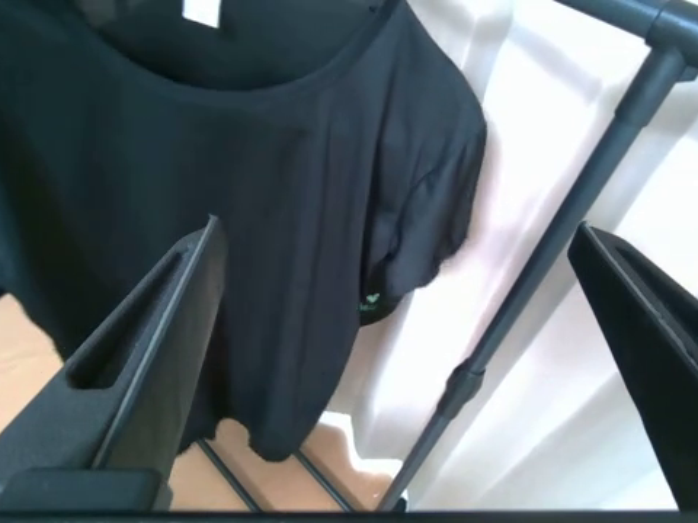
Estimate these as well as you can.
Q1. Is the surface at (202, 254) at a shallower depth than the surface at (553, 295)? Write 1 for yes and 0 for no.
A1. 1

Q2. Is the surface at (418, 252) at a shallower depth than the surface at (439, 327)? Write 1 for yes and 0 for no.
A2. 1

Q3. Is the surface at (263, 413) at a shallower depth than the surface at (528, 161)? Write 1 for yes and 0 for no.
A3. 0

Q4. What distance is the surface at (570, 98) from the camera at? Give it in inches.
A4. 19.1 inches

